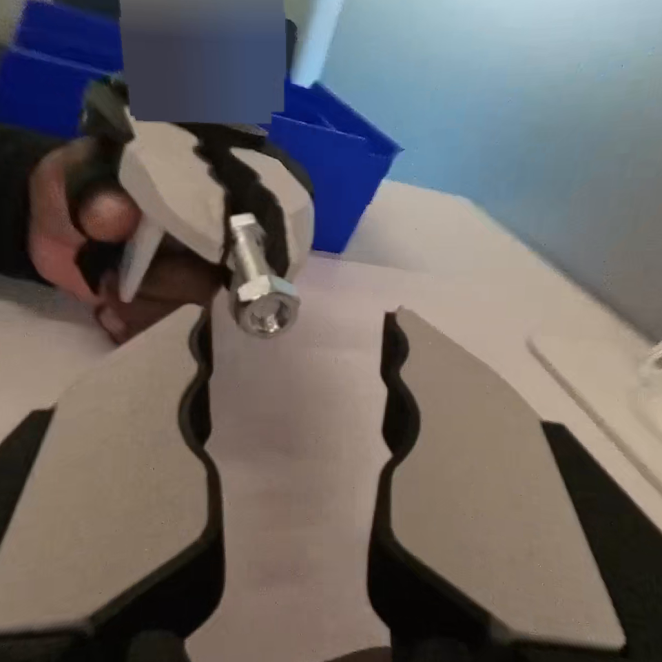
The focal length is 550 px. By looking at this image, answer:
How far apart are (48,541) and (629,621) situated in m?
0.069

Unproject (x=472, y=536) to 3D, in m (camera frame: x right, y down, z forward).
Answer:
(0.018, 0.026, 0.071)

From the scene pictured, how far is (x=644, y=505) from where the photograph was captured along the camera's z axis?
328mm

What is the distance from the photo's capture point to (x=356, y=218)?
0.465 m

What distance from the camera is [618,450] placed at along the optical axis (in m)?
0.371

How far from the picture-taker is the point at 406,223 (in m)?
0.620

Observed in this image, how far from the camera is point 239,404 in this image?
0.912 feet

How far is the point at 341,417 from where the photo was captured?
0.299 m

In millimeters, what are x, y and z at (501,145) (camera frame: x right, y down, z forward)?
(234, -256, 796)

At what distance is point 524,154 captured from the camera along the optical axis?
756 millimetres

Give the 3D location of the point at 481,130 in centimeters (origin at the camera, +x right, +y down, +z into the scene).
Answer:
(21.6, -29.0, 83.3)

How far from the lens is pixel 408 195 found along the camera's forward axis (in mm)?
721

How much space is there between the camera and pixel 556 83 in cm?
72.0
